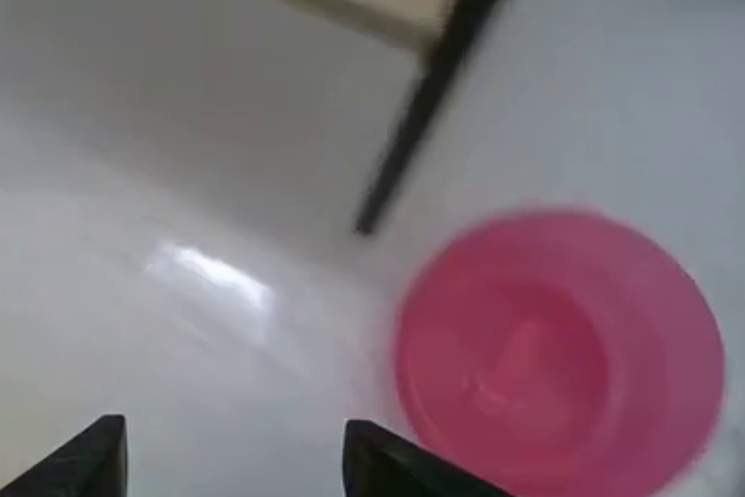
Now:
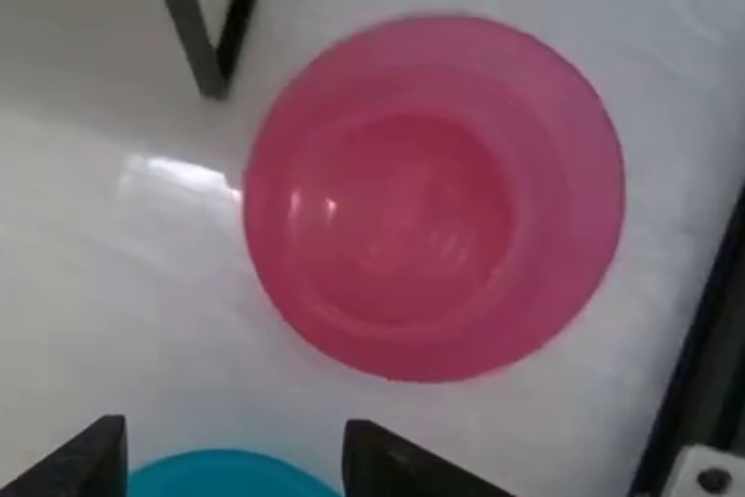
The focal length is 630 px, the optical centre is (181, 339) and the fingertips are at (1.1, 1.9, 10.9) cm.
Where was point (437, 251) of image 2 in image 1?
[541, 407]
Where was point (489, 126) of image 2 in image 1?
[602, 310]
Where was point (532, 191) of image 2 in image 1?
[632, 374]
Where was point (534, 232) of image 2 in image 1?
[630, 409]
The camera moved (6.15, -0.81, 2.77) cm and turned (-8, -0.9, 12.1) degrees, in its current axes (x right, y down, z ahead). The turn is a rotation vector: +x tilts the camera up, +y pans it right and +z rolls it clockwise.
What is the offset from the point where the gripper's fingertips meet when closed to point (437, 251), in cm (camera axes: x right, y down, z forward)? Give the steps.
In image 1: (541, 407)
Lens distortion: small
Corrected for the turn = (541, 407) rotated by (8, 0.9, -12.1) degrees = (552, 241)
Parallax in x = 552 − 437 = 115 px
Pixels from centre = 552 − 181 = 371 px
Depth = (focal length × move right − pixels from centre × move ahead) / parallax = (630 × 6.15 − 371 × 2.77) / 115 = (3874.5 − 1027.67) / 115 = 2846.83 / 115 = 24.8 cm
Right of the camera = (x − centre x) × depth / focal length = (437 − 181) × 24.8 / 630 = 10.1 cm
Down from the camera = (y − centre y) × depth / focal length = (251 − 339) × 24.8 / 630 = -3.5 cm
From the fingertips = (right, down, depth) − fingertips = (10.1, -3.5, 24.8) − (1.1, 1.9, 10.9) = (9.0, -5.4, 13.9) cm
Is that point where the fingertips would close? no
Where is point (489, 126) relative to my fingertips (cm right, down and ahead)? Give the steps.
In image 1: (602, 310)
Lens distortion: small
Corrected for the turn = (602, 310) rotated by (8, 0.9, -12.1) degrees = (602, 128)
Parallax in x = 602 − 489 = 113 px
Pixels from centre = 602 − 181 = 421 px
Depth = (focal length × move right − pixels from centre × move ahead) / parallax = (630 × 6.15 − 421 × 2.77) / 113 = (3874.5 − 1166.17) / 113 = 2708.33 / 113 = 24.0 cm
Right of the camera ≈ 11.8 cm
Down from the camera ≈ -8.2 cm
From the fingertips = (right, down, depth) − fingertips = (11.8, -8.2, 24.0) − (1.1, 1.9, 10.9) = (10.7, -10.1, 13.1) cm
Is that point where the fingertips would close? no
